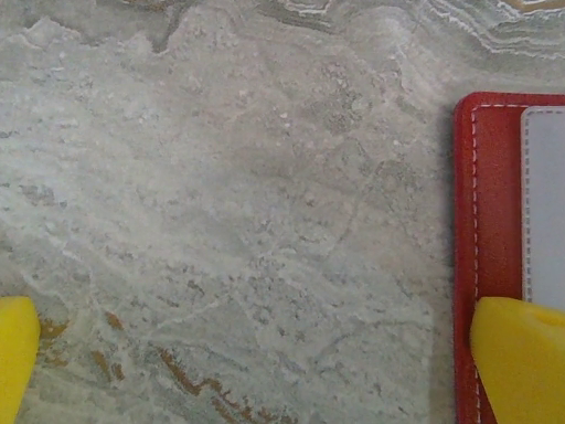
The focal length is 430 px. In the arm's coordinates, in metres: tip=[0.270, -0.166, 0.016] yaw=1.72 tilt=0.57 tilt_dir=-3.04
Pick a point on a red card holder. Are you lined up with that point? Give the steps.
Red card holder: pixel (487, 117)
Spot straight below the gripper: (253, 319)
Error right in the image ≈ 0.052 m
Error up in the image ≈ 0.044 m
Image right, in the arm's axes = (cos(yaw), sin(yaw)) = (cos(1.72), sin(1.72)) = (-0.149, 0.989)
Image up, in the arm's axes = (-sin(yaw), cos(yaw)) = (-0.989, -0.149)
Move = error right · image right + error up · image up = 0.052 · (-0.149, 0.989) + 0.044 · (-0.989, -0.149) = (-0.051, 0.045) m
Target = tip + move = (0.270, -0.166) + (-0.051, 0.045) = (0.219, -0.121) m
Length of the move = √((-0.051)² + 0.045²) = 0.068 m
Lined up (within 0.02 m)? 0.068 ≥ 0.02, so no
